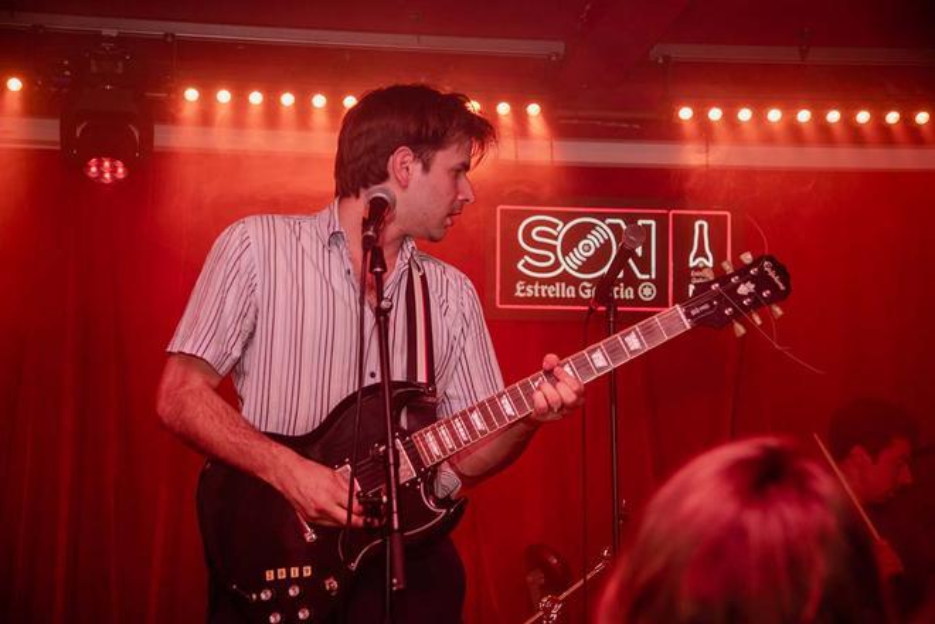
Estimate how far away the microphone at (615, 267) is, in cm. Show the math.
Edge pixels: (637, 223), (595, 309)
Physical size across the line of sight ≈ 34.8 cm
Apparent size = √((637 - 595)² + (309 - 223)²) = 96 px
Focal length ≈ 1010 px
Depth = focal length · physical size / apparent size = 1010 · 34.8 / 96 = 366.1 cm
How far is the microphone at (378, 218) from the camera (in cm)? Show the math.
Edge pixels: (380, 186), (370, 250)
Physical size across the line of sight ≈ 16.7 cm
Apparent size = √((380 - 370)² + (250 - 186)²) = 65 px
Depth = focal length · physical size / apparent size = 1010 · 16.7 / 65 = 259.5 cm
